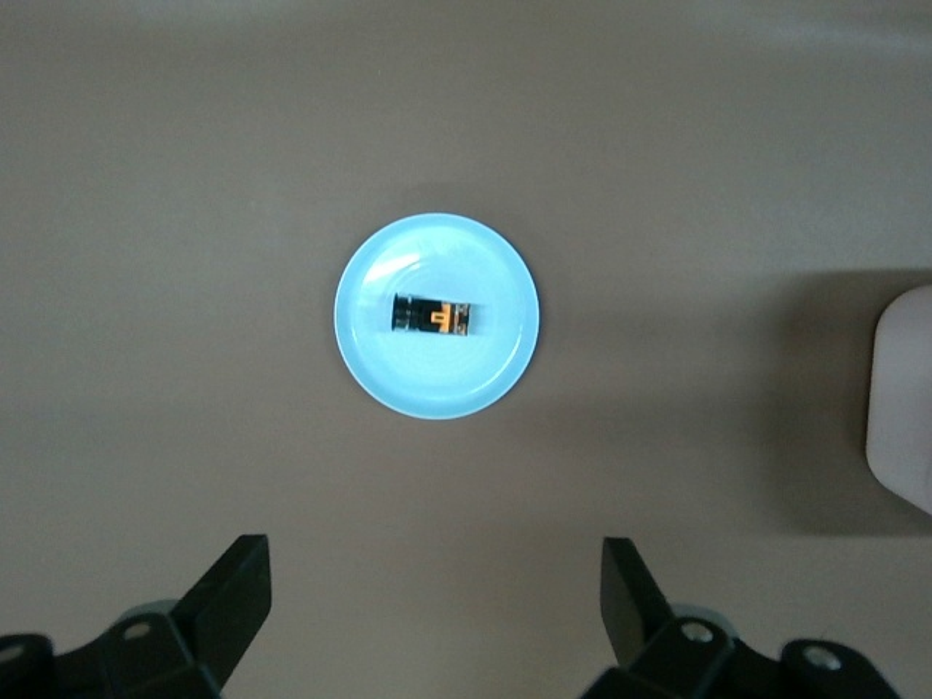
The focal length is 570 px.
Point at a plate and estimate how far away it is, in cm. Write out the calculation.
Pixel: (380, 372)
Edges: (334, 316), (539, 316)
Apparent size = 539 - 334 = 205 px
Actual size ≈ 18.6 cm
Distance from the camera = focal length · actual size / apparent size = 570 · 18.6 / 205 = 51.7 cm
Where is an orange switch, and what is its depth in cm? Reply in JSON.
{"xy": [434, 315], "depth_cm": 49.0}
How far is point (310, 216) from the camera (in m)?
0.520
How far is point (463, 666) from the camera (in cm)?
57.3
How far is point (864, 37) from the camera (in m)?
0.491
